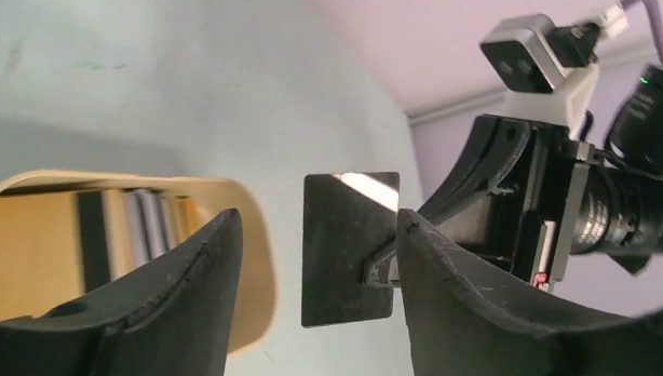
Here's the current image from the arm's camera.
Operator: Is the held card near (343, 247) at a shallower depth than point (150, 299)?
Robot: No.
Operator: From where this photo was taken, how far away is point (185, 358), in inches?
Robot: 3.5 in.
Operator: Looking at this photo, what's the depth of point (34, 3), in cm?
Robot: 24.4 cm.
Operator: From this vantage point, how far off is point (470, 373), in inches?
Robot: 3.1 in.
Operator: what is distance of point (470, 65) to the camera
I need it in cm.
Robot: 84.2 cm.
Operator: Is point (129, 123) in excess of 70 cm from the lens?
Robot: No.
